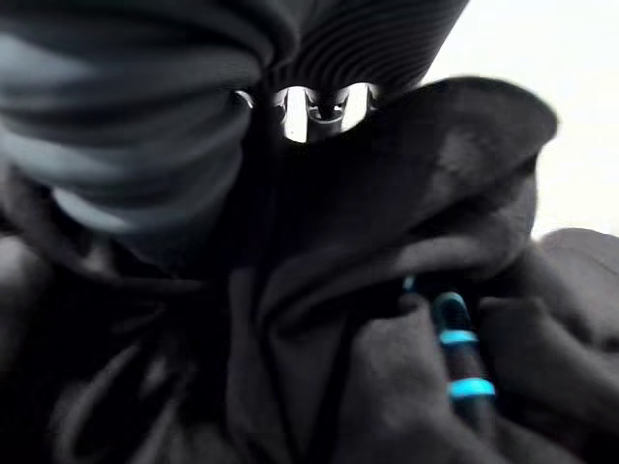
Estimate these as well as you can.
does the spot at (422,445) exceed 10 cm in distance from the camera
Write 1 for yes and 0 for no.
0
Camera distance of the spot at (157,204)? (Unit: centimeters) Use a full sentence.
Measured from the camera, the spot at (157,204) is 6.5 cm away.
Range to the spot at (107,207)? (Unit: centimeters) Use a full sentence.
The distance between the lens and the spot at (107,207) is 6.5 cm.
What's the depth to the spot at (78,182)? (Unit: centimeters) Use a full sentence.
Seen from the camera, the spot at (78,182) lies at a depth of 5.8 cm.
